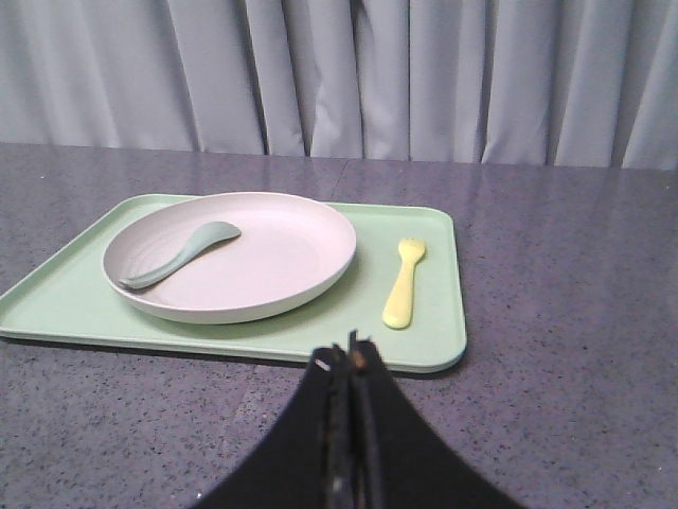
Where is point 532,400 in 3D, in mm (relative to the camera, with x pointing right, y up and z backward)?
(128, -103, -342)

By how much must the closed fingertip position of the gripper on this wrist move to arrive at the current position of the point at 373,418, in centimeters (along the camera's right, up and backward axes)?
(0.3, 0.4, 3.4)

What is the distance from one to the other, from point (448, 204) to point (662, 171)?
1.066 feet

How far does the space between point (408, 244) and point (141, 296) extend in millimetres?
250

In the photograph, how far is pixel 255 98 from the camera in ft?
2.599

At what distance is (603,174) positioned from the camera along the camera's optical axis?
70.9 cm

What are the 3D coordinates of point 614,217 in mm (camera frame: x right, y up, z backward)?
(310, 27, -585)

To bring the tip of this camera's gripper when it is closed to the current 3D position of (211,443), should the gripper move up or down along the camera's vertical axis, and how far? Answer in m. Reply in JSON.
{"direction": "down", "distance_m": 0.089}

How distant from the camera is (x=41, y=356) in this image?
15.32 inches

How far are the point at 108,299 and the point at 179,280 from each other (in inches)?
2.36

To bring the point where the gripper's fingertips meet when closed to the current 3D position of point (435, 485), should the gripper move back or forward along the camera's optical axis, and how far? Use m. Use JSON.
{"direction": "back", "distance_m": 0.052}

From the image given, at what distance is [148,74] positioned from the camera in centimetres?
79.0

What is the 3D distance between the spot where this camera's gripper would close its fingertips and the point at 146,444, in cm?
24.7

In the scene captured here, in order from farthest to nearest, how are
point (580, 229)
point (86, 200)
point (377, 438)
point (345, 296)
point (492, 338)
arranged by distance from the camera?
point (86, 200), point (580, 229), point (345, 296), point (492, 338), point (377, 438)

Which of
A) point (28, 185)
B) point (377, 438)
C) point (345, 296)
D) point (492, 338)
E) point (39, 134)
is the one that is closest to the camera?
point (377, 438)

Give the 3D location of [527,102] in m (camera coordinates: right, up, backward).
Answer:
(0.256, 0.187, -0.704)

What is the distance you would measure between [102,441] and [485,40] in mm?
627

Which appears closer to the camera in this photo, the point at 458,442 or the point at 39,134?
the point at 458,442

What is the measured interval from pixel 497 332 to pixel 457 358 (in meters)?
0.060

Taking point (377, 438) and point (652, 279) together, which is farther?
point (652, 279)

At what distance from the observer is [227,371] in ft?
1.218

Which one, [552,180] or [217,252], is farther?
[552,180]

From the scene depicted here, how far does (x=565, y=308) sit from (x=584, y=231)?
15.7 cm

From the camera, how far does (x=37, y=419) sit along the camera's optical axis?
335mm

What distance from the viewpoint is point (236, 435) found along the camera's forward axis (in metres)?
0.320

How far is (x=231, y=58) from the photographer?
755 mm

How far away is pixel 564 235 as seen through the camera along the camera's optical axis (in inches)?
21.64
